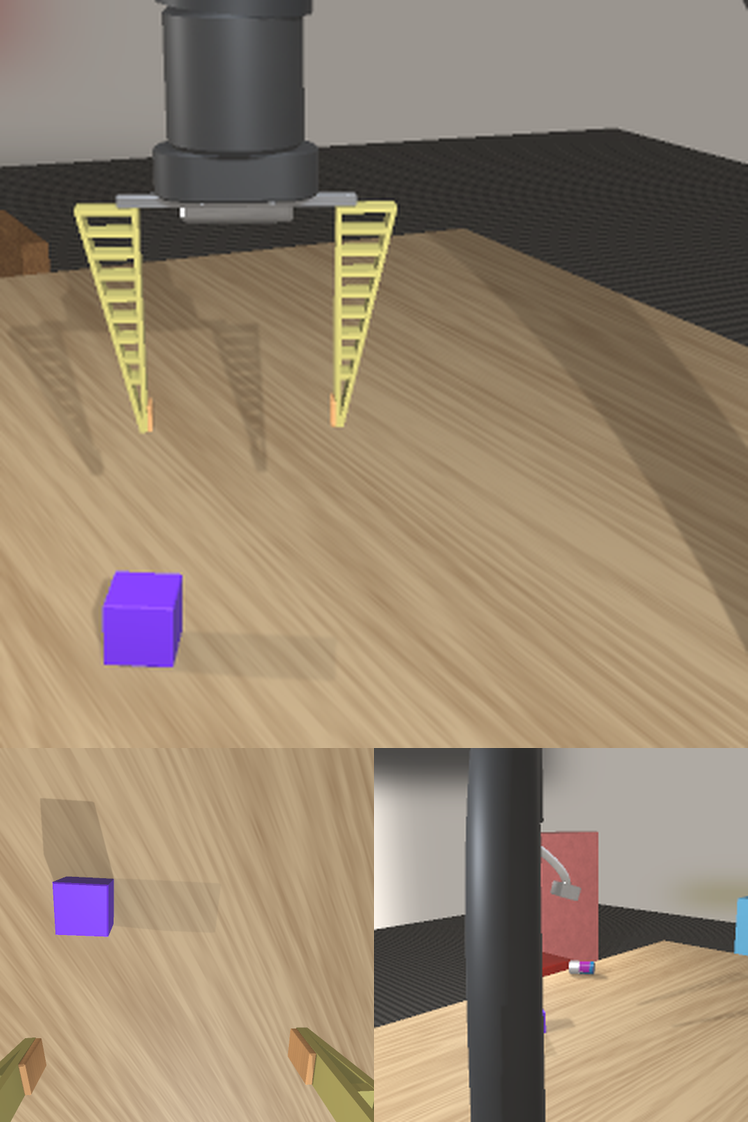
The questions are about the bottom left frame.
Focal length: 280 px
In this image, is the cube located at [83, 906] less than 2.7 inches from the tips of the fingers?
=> Nope.
